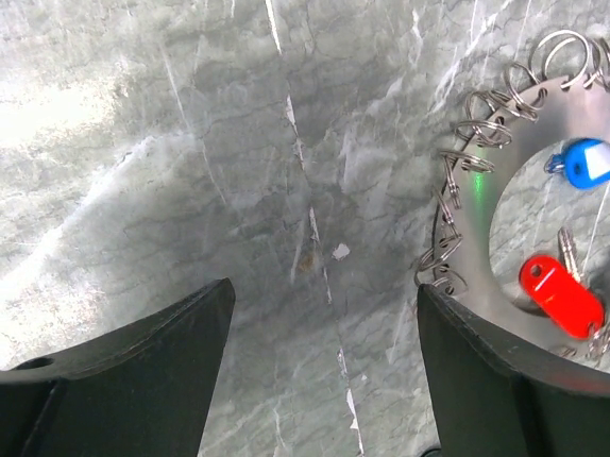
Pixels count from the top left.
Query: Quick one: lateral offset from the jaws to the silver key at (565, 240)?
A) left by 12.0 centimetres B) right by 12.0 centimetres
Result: B
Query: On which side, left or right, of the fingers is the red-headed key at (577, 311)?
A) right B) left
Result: A
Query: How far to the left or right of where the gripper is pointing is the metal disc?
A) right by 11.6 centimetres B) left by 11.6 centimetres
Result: A
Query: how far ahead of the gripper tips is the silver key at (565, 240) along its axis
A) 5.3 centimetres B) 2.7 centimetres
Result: A
